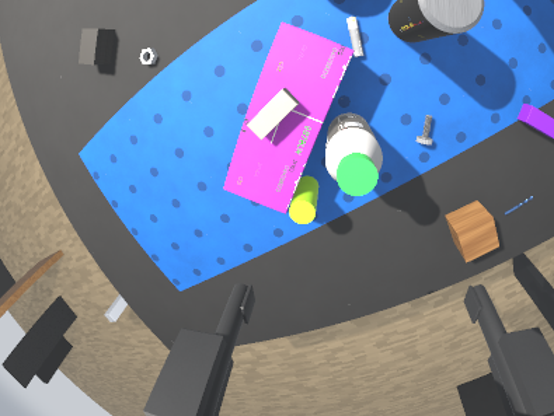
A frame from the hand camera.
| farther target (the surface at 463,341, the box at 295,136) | surface at 463,341 |
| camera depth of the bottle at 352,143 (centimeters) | 23.3 |
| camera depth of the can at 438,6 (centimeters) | 15.5 |
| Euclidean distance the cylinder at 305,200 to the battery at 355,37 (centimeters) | 18.0 |
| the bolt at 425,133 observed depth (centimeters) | 30.9 |
